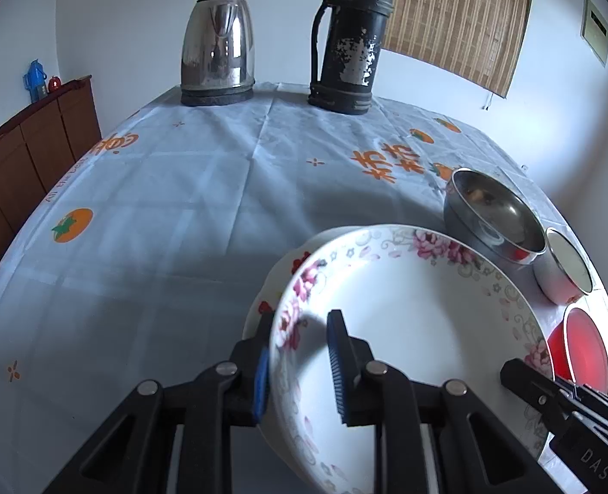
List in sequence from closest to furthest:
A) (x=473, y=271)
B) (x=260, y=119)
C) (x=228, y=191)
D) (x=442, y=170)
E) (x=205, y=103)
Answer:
(x=473, y=271)
(x=228, y=191)
(x=442, y=170)
(x=260, y=119)
(x=205, y=103)

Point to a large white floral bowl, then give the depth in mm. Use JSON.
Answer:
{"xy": [413, 311], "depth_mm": 154}

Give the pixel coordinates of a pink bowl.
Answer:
(585, 352)

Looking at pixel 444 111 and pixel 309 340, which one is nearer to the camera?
pixel 309 340

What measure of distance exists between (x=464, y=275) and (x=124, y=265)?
26.3 cm

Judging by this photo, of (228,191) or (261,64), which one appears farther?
(261,64)

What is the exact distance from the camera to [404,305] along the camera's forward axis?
0.510 feet

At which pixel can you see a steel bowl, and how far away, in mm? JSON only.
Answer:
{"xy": [493, 216], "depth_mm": 235}

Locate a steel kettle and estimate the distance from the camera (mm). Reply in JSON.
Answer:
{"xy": [218, 49], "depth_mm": 375}

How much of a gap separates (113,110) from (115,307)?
2359mm

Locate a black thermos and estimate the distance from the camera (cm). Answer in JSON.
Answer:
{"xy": [351, 40], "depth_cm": 36.5}

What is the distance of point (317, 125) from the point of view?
0.404 m

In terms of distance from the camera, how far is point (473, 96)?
4.766ft

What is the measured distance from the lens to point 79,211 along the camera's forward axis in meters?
0.212

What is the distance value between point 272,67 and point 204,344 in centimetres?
178.9

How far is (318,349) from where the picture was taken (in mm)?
123

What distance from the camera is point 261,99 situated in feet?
1.589

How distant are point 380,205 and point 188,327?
21.9cm

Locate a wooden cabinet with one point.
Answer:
[22,156]

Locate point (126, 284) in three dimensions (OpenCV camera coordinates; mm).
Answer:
(-137, 28, 169)

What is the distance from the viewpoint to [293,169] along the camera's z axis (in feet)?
0.972

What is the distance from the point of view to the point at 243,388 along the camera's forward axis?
7.1 cm

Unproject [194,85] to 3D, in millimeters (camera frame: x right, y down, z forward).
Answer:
(-216, -321, 416)
